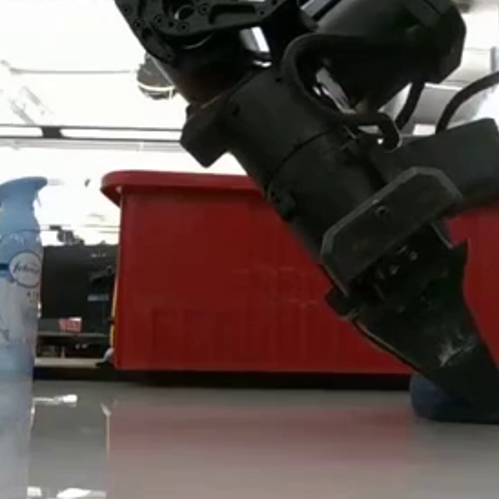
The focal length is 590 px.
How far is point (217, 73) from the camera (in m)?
0.317
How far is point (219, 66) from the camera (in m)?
0.312
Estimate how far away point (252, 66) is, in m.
0.337
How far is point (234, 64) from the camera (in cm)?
31.9
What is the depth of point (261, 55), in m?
0.350
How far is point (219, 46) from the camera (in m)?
0.307
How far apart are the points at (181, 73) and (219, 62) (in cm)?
2.2
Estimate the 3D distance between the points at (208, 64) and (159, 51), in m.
0.026
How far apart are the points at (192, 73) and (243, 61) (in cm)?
3.0
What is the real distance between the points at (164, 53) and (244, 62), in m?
0.045
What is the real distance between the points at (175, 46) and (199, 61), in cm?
1.6
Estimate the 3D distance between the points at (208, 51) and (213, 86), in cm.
2.4
